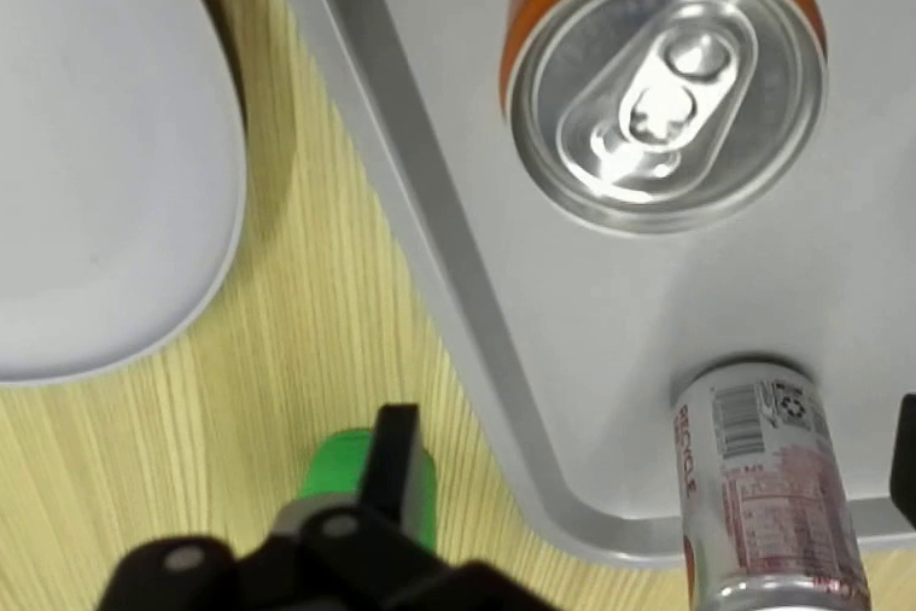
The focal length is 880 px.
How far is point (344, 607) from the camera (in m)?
0.107
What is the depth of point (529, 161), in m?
0.161
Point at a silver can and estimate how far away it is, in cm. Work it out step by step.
Pixel: (775, 490)
Endpoints: (682, 503), (843, 488)
Span in pixels = √((843 - 682)² + (503 - 488)²) = 162 px
Physical span ≈ 5.4 cm
Distance = focal length · physical span / span in pixels = 880 · 5.4 / 162 = 29.3 cm
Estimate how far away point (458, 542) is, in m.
0.443
